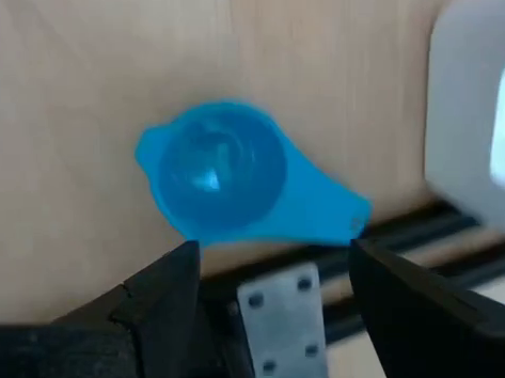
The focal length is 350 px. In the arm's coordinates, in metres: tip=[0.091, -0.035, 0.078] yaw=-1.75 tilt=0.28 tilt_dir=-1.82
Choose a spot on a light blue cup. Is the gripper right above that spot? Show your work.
Light blue cup: at (216, 170)
Spot straight below the gripper: (215, 171)
Offset right in the picture ≈ 0.001 m
Offset up in the picture ≈ 0.001 m
Picture right, in the arm's axes = (cos(yaw), sin(yaw)) = (cos(-1.75), sin(-1.75)) = (-0.178, -0.984)
Picture up, in the arm's axes = (-sin(yaw), cos(yaw)) = (0.984, -0.178)
Move = offset right × picture right + offset up × picture up = 0.001 × (-0.178, -0.984) + 0.001 × (0.984, -0.178) = (0.001, -0.001) m
Target = tip + move = (0.091, -0.035) + (0.001, -0.001) = (0.092, -0.036) m
Length of the move = √(0.001² + (-0.001)²) = 0.001 m
Lined up (within 0.02 m)? 0.001 < 0.02, so yes
